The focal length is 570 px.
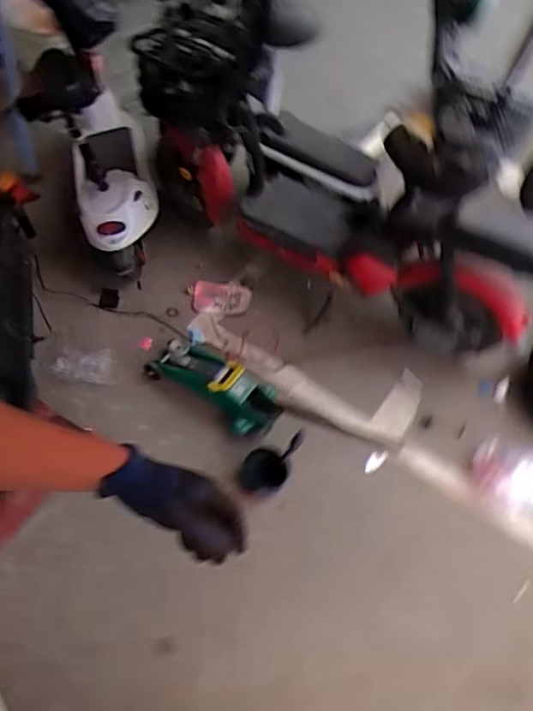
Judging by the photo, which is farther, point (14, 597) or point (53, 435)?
point (14, 597)

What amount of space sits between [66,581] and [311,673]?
0.556 m

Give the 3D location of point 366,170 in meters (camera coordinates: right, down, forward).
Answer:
(0.311, -0.576, 1.764)

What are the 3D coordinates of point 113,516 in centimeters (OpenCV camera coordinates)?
(-34.9, 36.7, 129.2)

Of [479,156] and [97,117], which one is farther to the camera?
[97,117]

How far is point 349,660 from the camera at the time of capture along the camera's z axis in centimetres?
122.0

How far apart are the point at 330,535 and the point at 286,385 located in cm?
42.6

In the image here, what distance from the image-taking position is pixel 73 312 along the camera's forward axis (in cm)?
153.3

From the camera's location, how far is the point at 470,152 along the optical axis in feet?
4.010

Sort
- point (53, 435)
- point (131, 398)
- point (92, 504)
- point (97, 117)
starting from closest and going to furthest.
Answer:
1. point (53, 435)
2. point (92, 504)
3. point (131, 398)
4. point (97, 117)

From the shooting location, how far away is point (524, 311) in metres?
1.502

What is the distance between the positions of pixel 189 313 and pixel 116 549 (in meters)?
0.679

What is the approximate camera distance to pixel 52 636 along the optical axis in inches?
44.57

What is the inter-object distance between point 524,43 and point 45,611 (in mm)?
1537

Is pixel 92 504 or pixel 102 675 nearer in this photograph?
pixel 102 675

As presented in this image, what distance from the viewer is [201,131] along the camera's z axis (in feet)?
4.740

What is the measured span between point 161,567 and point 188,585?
73 millimetres

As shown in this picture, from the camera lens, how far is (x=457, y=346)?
67.40 inches

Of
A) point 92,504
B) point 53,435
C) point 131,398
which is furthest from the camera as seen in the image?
point 131,398

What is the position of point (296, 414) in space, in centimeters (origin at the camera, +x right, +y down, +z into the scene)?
(7.6, 15.1, 145.3)

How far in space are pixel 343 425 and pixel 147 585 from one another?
2.141 feet

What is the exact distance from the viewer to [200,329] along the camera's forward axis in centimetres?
163.4

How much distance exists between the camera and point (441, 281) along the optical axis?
62.29 inches
